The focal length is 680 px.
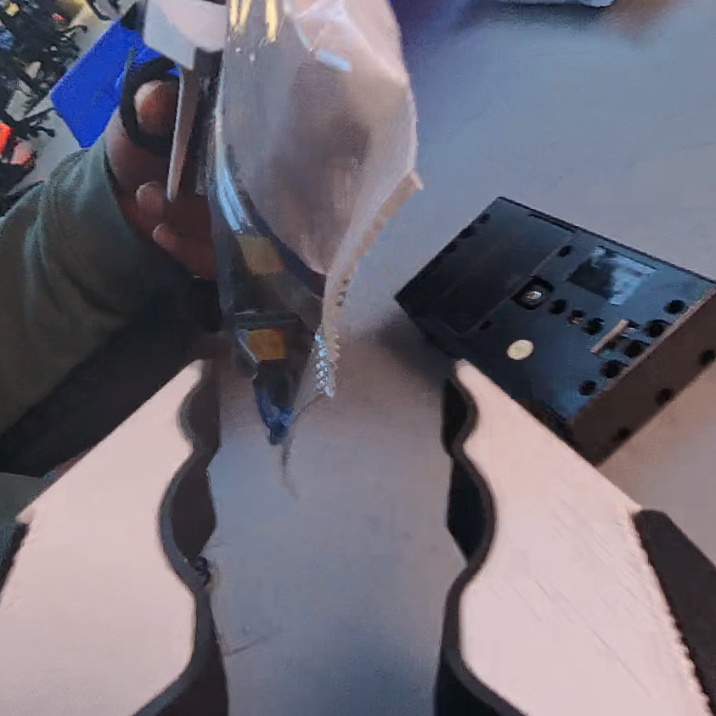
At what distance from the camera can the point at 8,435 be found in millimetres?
437

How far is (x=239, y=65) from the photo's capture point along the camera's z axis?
122mm

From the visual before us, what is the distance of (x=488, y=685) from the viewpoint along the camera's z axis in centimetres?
6.7

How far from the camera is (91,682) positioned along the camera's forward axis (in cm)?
6.6

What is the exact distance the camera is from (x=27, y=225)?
0.405 m

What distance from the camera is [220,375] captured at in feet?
1.195

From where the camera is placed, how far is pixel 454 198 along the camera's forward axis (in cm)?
33.8

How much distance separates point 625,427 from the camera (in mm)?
198

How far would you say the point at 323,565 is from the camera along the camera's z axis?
236mm
